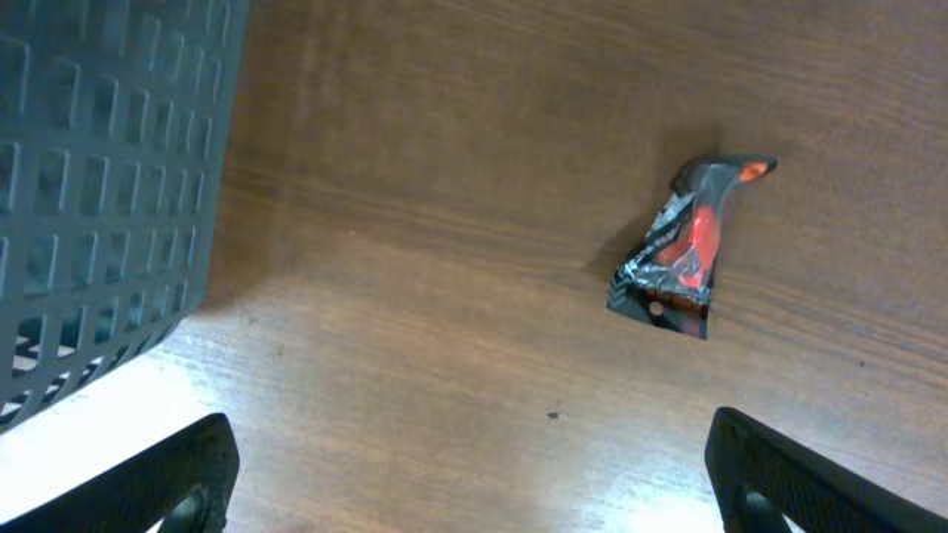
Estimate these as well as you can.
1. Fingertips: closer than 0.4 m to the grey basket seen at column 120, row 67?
Yes.
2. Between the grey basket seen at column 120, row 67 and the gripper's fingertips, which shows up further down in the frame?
The gripper's fingertips.
